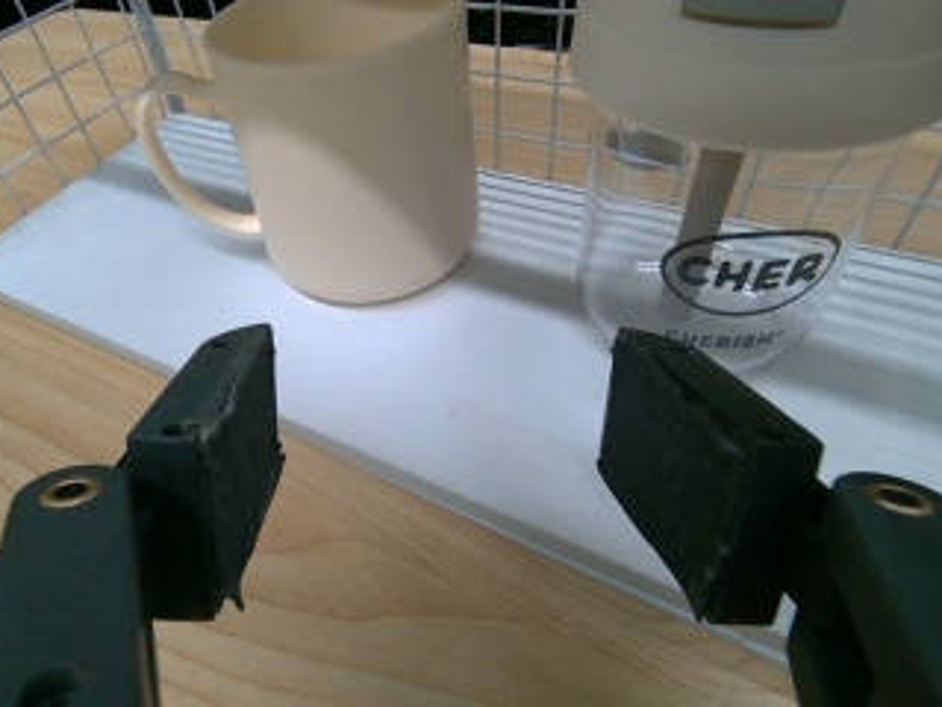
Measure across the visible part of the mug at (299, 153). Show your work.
Physical size ≈ 11.5 cm
Endpoints: (148, 153), (472, 153)
Size in the image = 472 − 148 = 324 px
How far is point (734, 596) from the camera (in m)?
0.077
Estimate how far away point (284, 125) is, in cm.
18.9
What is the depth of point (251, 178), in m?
0.216
